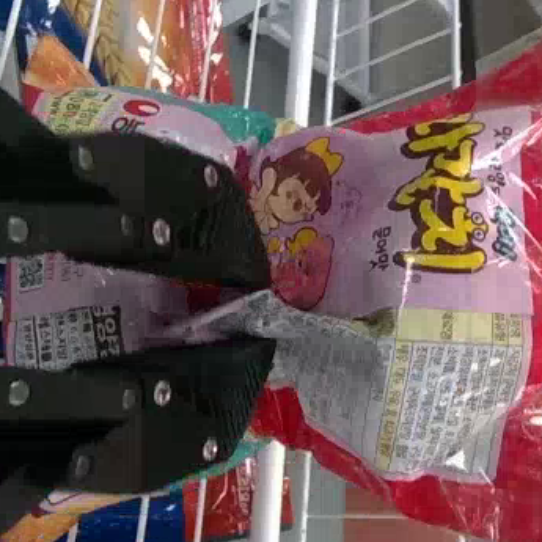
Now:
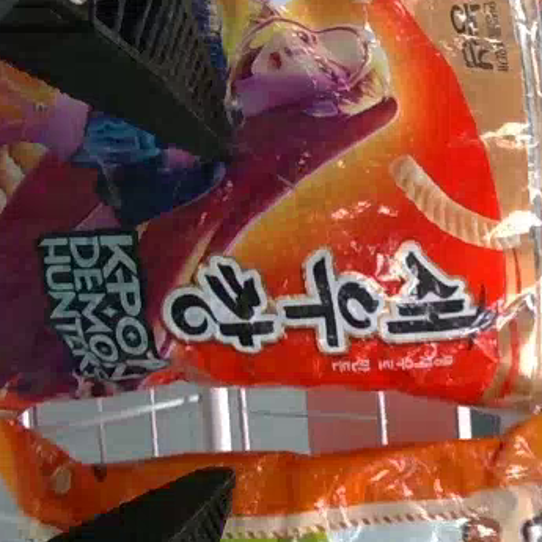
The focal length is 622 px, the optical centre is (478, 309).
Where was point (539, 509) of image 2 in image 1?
out of view
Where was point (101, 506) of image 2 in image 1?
out of view
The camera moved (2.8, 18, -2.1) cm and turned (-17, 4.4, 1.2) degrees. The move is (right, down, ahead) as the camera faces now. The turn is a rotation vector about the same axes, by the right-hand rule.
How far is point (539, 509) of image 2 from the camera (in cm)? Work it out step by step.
Match in image 1: out of view, so can't triangulate
Estimated depth ≈ 20.6 cm
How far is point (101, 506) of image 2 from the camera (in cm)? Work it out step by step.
Match in image 1: out of view, so can't triangulate
Estimated depth ≈ 19.9 cm
